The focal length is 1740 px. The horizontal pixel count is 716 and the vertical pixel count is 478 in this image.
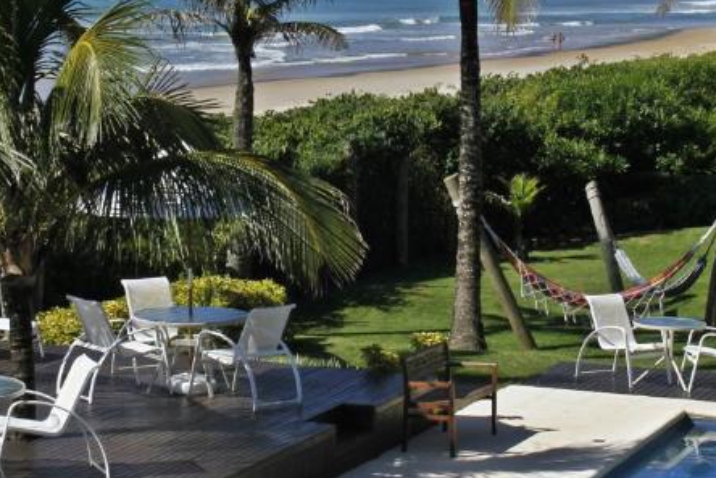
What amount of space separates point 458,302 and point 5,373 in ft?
17.2

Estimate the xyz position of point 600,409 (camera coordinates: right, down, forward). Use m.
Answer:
(2.02, 1.42, 14.52)

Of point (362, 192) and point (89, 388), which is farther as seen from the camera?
point (362, 192)

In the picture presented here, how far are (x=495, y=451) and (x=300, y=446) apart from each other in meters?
1.94

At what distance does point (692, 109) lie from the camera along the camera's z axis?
26.6 meters

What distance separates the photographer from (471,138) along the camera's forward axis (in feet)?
55.0

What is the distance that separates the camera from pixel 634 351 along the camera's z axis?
1667 centimetres

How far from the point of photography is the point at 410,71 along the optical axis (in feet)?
208

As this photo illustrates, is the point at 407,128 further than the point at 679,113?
No

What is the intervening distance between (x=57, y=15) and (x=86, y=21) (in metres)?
0.51

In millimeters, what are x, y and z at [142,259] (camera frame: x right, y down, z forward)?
(-2165, 203, 17395)

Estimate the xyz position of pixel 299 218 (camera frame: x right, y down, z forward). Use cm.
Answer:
(-36, -12, 1056)

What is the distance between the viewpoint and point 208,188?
35.2 ft

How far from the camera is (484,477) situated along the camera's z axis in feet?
40.4

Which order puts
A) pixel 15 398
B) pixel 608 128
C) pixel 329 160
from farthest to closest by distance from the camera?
1. pixel 608 128
2. pixel 329 160
3. pixel 15 398

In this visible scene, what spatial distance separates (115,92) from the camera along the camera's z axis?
32.8ft

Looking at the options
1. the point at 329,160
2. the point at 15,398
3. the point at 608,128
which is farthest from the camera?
the point at 608,128

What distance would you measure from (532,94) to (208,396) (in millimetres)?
14909

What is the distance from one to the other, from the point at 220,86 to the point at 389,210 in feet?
108

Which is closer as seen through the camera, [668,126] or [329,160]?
[329,160]

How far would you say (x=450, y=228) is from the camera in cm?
2291

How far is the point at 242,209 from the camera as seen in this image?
420 inches

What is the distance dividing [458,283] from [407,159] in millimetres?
4789
